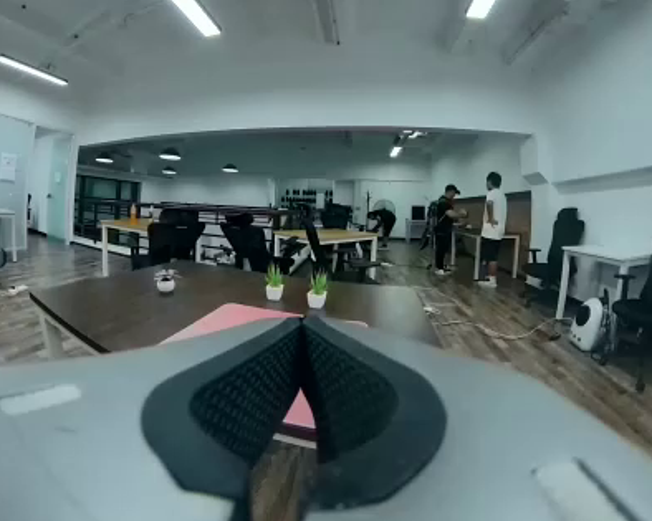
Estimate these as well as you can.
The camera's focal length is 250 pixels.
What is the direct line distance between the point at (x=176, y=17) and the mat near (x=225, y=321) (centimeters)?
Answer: around 372 centimetres
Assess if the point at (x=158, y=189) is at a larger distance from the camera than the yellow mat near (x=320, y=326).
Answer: not in this picture
